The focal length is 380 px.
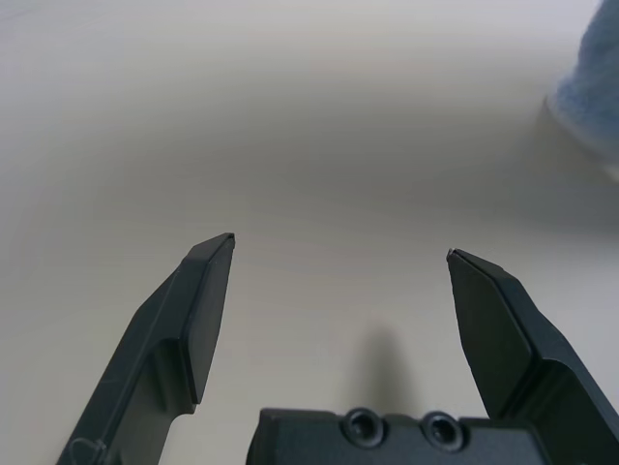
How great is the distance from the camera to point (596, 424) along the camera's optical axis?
0.069m

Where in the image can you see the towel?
[592, 98]

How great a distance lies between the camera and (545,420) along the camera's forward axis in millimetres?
81

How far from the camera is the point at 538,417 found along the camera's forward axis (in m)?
0.083

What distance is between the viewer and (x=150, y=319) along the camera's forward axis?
8.1 cm

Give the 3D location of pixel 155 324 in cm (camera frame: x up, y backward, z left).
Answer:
(-1.9, -8.0, 3.2)

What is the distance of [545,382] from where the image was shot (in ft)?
0.259

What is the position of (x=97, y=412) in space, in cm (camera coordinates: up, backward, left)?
(-2.9, -6.2, 3.5)

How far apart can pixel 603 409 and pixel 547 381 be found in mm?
11

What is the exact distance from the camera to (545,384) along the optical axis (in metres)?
0.079

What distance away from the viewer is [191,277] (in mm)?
94

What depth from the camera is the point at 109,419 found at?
61mm
